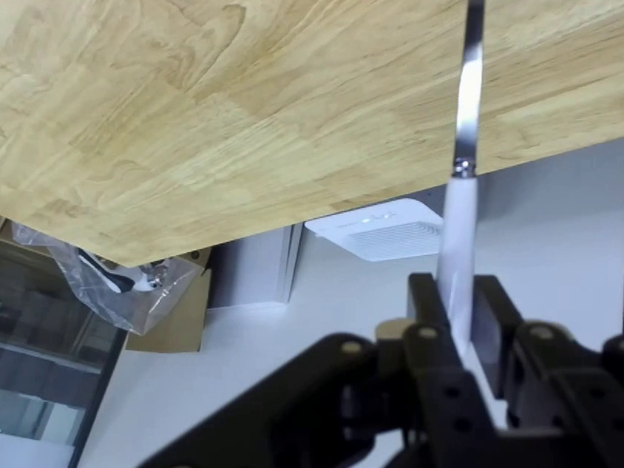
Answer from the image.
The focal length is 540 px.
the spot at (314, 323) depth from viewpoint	1544 millimetres
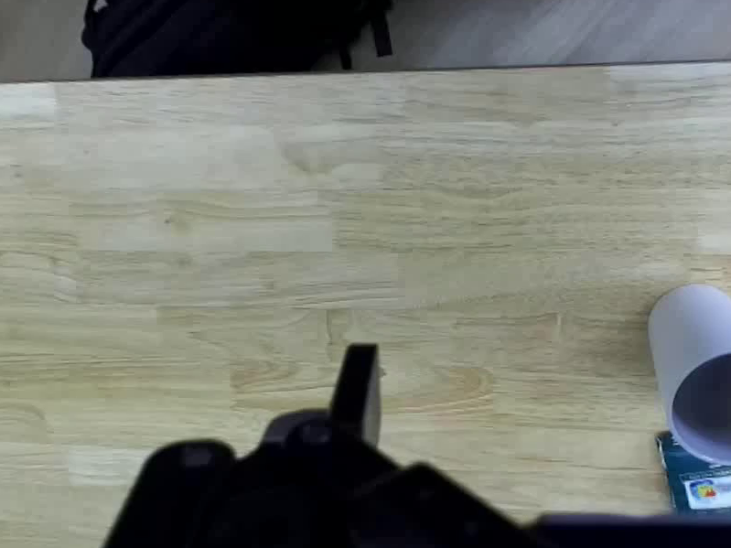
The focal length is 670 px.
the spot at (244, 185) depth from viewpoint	557 millimetres
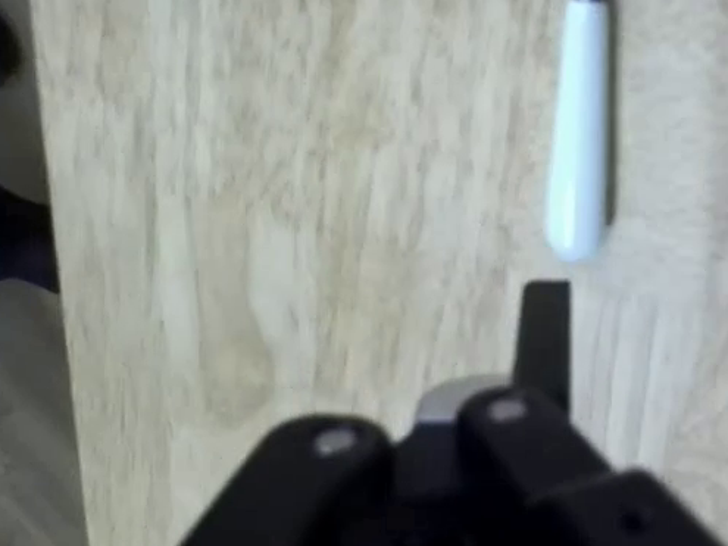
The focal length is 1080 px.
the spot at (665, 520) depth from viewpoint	94 millimetres
